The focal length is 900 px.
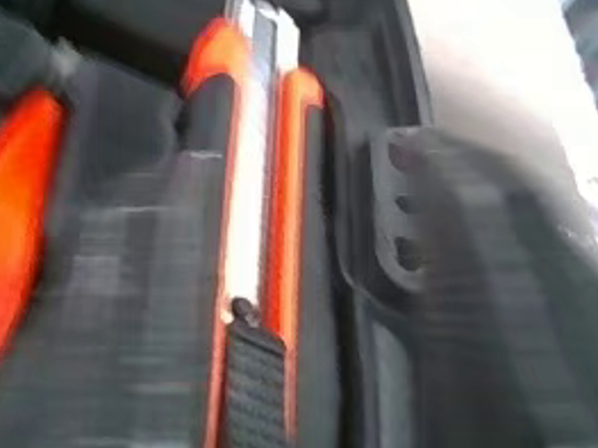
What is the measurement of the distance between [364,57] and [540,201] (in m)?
0.133

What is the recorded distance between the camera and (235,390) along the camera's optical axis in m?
0.112

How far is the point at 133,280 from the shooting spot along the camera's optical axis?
69 mm

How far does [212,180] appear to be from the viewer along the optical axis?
79 millimetres

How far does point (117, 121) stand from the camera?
149 millimetres

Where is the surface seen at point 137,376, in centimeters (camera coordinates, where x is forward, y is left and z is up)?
(6.2, 1.1, -1.0)

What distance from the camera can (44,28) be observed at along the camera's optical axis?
0.169m

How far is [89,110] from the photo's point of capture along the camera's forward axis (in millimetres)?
147

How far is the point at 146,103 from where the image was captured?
154 mm

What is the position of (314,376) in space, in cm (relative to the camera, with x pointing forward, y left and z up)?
(14.2, -0.2, -2.3)

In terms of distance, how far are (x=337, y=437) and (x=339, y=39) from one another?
0.104 metres

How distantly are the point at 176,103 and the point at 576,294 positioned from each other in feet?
0.321

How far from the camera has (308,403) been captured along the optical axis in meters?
0.136

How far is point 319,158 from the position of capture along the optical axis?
0.171 meters

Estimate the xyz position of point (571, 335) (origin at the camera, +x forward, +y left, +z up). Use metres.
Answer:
(0.069, -0.020, -0.008)
